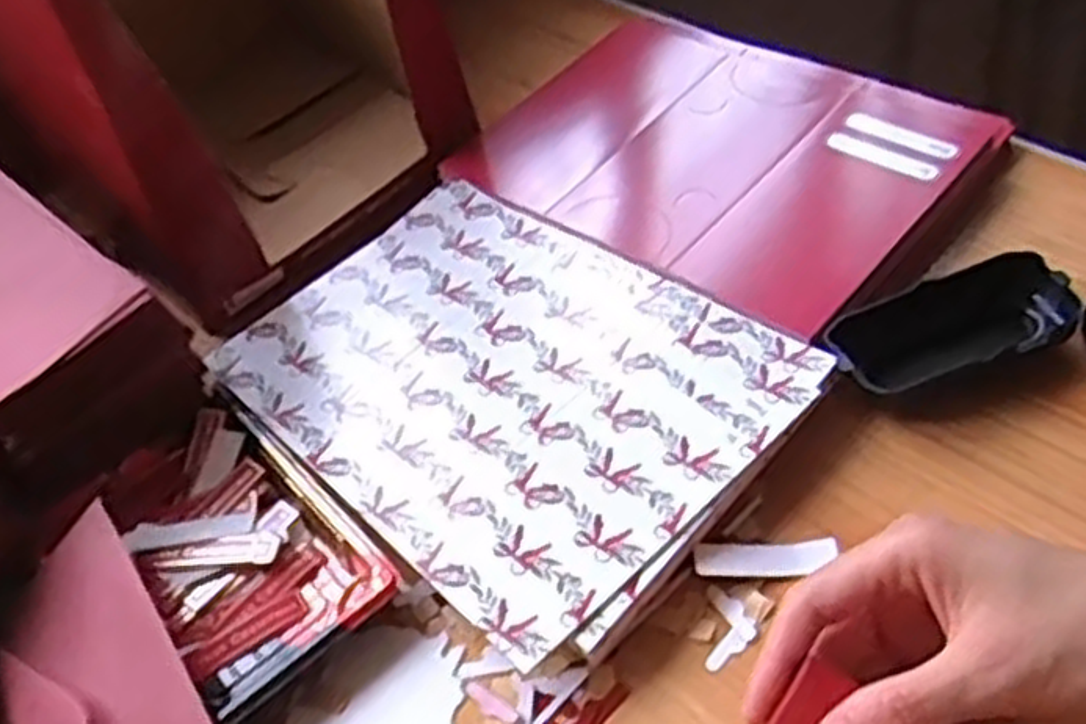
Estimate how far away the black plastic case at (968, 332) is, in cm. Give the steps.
Edge pixels: (831, 352), (1069, 281)
Real span ≈ 11.4 cm
Span in pixels = sqrt((1069 - 831)^2 + (352 - 281)^2) = 248 px
Focal length ≈ 1090 px
Distance from the camera = focal length * real span / span in pixels = 1090 * 11.4 / 248 = 50.1 cm
